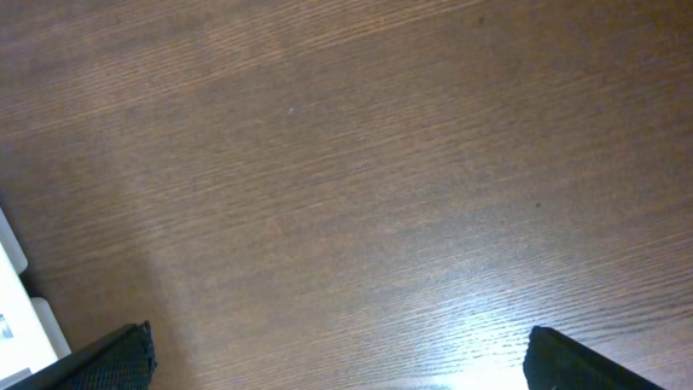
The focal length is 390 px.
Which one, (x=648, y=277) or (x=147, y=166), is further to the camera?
(x=648, y=277)

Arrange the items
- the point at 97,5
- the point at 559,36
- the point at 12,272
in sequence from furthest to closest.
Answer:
the point at 559,36 → the point at 97,5 → the point at 12,272

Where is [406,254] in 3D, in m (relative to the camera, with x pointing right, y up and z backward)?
(0.045, -0.044, -0.294)

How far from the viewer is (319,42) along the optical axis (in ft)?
0.912

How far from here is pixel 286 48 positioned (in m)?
0.277

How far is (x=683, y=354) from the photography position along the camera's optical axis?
0.314 m

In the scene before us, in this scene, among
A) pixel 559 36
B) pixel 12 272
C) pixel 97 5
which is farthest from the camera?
pixel 559 36

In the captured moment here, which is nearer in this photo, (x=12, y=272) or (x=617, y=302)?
(x=12, y=272)

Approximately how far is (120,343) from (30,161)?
26.8 centimetres

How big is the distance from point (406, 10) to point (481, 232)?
17.0cm

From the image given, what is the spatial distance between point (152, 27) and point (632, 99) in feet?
1.151

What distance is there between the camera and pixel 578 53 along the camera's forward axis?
289 mm

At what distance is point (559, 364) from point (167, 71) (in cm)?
28.4

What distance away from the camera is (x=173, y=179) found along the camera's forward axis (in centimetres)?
27.9

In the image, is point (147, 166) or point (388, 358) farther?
point (388, 358)

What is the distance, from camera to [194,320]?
0.947ft

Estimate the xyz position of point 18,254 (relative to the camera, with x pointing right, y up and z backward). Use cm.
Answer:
(-23.3, -4.2, -26.9)

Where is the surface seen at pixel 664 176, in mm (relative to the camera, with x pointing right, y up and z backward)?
(241, 14, -301)

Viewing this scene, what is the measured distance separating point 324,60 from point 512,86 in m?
0.138

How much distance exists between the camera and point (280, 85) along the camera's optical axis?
0.914 feet

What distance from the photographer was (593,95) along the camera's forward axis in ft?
0.960

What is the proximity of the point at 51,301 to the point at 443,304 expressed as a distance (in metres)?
0.294

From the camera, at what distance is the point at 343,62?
0.918ft
